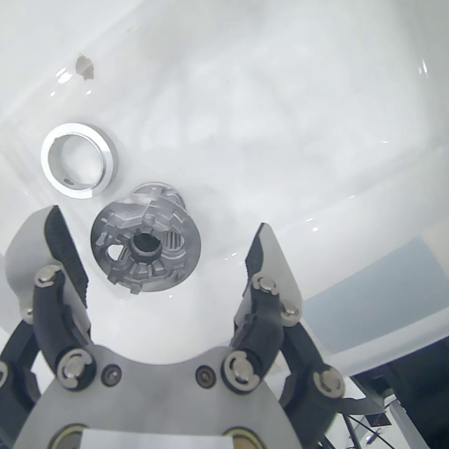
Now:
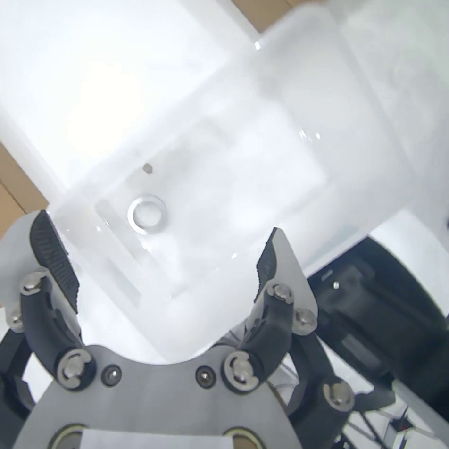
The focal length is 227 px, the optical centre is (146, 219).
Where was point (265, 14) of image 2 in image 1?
out of view
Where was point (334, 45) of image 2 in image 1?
out of view
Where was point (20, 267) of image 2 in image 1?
moved
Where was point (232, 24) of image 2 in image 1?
out of view
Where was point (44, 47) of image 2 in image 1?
out of view
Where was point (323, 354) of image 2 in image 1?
on the gripper
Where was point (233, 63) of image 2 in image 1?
out of view
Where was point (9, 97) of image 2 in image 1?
out of view
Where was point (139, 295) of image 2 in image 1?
hidden
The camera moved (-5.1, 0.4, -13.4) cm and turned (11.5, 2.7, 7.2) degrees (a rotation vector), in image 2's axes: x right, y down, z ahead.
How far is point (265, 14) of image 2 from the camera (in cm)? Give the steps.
Match in image 1: out of view, so can't triangulate
Depth by eye ≈ 22.3 cm
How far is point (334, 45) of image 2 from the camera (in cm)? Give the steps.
Match in image 1: out of view, so can't triangulate
Depth by eye ≈ 17.6 cm
